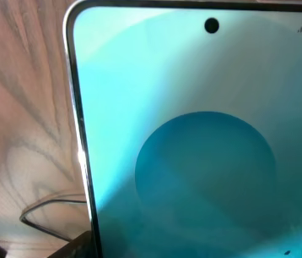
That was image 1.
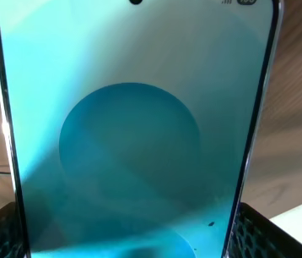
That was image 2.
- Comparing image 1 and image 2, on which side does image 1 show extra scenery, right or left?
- left
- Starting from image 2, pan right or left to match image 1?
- left
